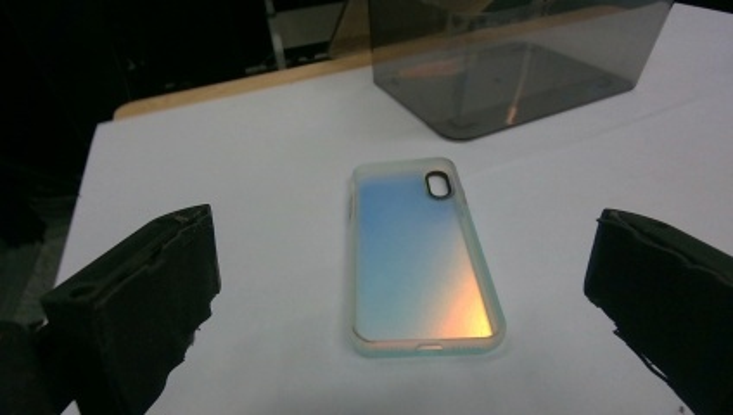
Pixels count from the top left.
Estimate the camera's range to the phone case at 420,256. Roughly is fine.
Estimated at 22 cm.

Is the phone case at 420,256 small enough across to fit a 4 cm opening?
no

